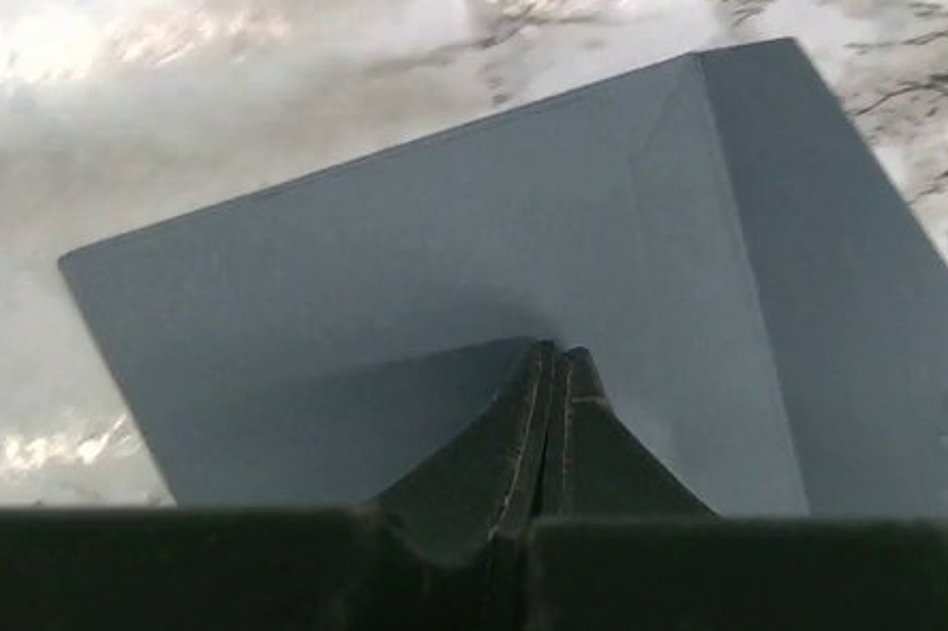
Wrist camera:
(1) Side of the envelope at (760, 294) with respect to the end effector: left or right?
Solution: right
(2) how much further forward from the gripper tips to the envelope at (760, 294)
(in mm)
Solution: 19
